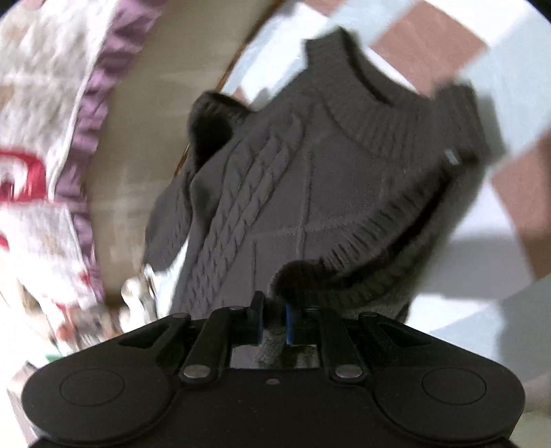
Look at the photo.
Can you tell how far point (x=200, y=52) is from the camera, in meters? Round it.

0.25 m

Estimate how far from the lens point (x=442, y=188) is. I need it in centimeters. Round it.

12 cm

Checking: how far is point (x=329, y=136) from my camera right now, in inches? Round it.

7 in

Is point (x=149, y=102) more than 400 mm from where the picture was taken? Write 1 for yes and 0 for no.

0

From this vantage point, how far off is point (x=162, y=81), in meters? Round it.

0.27 m

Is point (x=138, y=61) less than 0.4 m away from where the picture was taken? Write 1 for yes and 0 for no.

1

